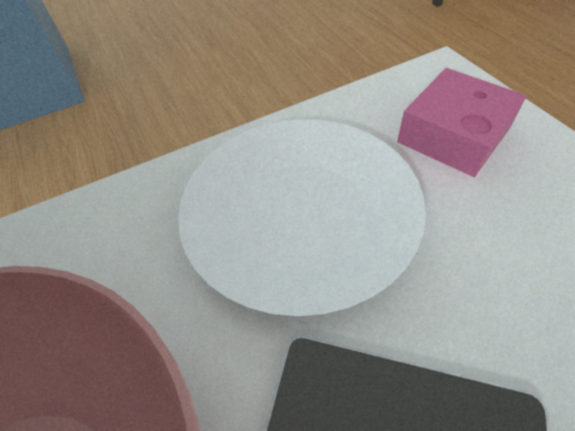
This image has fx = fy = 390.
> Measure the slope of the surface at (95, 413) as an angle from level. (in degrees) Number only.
32
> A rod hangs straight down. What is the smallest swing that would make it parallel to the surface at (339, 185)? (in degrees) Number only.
90
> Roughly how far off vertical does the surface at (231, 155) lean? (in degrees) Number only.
62
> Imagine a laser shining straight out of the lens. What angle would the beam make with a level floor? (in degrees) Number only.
54
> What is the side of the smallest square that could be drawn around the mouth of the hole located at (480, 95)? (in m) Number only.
0.010
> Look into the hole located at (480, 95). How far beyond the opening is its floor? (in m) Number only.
0.005
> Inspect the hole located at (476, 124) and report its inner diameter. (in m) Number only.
0.023
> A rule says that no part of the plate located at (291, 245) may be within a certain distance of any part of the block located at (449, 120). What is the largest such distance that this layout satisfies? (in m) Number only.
0.028
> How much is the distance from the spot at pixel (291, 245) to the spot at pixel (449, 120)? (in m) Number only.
0.161
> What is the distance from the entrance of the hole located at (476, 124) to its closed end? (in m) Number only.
0.004
